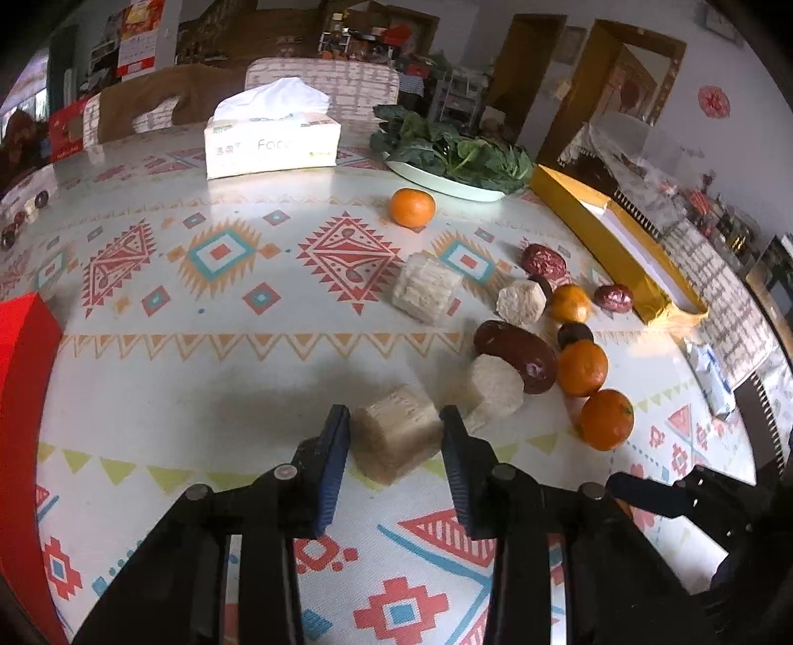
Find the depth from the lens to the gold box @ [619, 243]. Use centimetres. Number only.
27.3
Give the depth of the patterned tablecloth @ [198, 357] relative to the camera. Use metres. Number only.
0.127
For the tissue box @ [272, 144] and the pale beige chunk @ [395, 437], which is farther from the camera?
tissue box
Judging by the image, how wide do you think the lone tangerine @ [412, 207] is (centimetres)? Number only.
3.7
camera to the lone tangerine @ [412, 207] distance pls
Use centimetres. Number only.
21.7
